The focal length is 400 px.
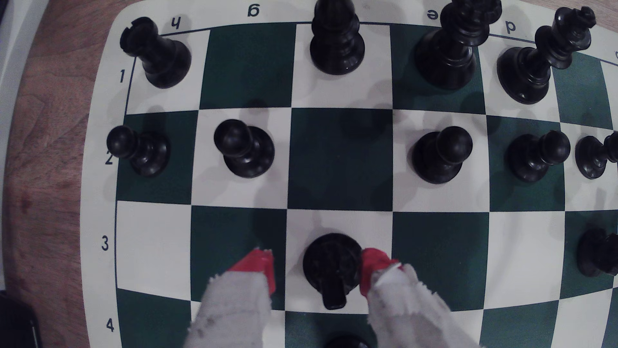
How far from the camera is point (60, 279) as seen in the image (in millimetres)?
145

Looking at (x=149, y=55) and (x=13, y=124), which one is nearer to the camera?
(x=149, y=55)

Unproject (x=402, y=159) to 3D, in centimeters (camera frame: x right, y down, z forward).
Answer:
(2.8, -0.8, 14.0)

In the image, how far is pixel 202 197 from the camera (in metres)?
0.14

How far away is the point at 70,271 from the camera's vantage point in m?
0.14

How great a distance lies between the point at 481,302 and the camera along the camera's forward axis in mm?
132

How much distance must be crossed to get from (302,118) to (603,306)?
16.0cm

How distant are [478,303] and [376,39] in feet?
0.36

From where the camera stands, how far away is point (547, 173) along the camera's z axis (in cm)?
13.6

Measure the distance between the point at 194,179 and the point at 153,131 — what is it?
2.9 centimetres

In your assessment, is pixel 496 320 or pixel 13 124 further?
pixel 13 124

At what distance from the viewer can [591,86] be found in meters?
0.14

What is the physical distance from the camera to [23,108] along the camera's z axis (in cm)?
15.9

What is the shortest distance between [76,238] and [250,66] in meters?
0.11

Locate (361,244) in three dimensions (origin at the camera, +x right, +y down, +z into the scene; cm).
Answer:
(1.3, 2.2, 13.8)

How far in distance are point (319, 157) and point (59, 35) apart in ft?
0.56

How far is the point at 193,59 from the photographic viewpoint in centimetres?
15.0

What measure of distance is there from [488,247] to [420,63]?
0.240 feet

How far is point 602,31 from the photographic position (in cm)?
14.0

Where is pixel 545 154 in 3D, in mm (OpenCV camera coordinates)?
(74, -9, 114)
